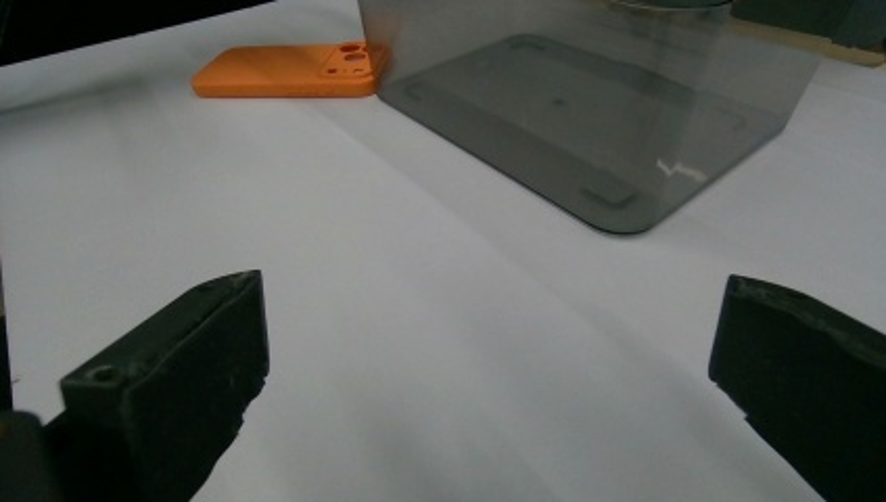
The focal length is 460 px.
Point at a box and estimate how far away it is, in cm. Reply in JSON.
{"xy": [594, 116], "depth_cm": 18.5}
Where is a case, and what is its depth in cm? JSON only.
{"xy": [285, 72], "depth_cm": 35.2}
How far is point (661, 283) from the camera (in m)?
0.190
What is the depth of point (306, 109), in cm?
32.9
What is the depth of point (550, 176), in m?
0.222
